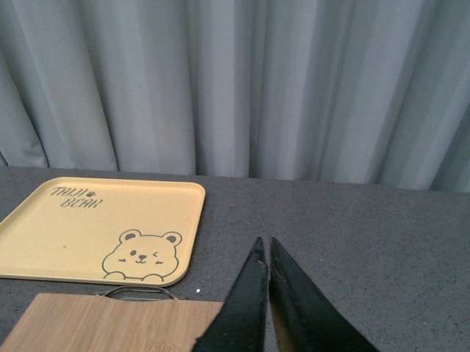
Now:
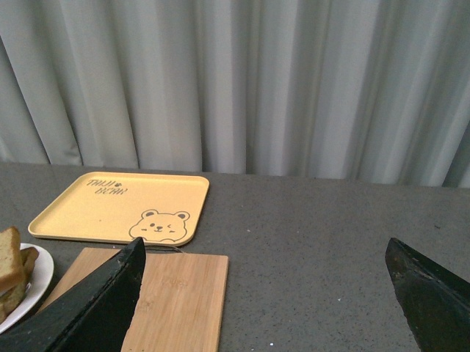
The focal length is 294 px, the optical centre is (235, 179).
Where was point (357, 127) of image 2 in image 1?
[387, 122]
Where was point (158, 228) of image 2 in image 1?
[141, 258]
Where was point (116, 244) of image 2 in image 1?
[84, 284]
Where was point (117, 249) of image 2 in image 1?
[84, 295]
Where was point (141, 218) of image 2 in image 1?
[119, 243]
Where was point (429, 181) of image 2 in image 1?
[466, 186]
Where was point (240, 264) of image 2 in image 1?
hidden
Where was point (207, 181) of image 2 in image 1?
[202, 189]
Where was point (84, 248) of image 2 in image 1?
[38, 294]
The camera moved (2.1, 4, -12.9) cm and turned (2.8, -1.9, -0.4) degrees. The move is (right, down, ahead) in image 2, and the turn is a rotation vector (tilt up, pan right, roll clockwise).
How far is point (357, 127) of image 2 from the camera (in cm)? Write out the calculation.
Match in image 1: (387, 122)
Lens distortion: small
Without the rotation = (387, 122) rotated by (-2.8, 1.9, 0.4) degrees = (399, 137)
Parallax in x = 399 - 357 = 42 px
Pixels from centre = 399 - 235 = 164 px
Depth = (focal length × move right - pixels from centre × move ahead) / parallax = (294 × 2.1 - 164 × (-12.9)) / 42 = (617.4 - (-2115.6)) / 42 = 2733 / 42 = 65.1 cm
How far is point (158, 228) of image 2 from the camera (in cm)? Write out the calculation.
Match in image 1: (141, 258)
Lens distortion: small
Without the rotation = (141, 258) rotated by (-2.8, 1.9, 0.4) degrees = (150, 272)
Parallax in y = 272 - 228 = 44 px
Pixels from centre = 272 - 179 = 93 px
Depth = (focal length × move down - pixels from centre × move ahead) / parallax = (294 × 4 - 93 × (-12.9)) / 44 = (1176 - (-1199.7)) / 44 = 2375.7 / 44 = 54.0 cm
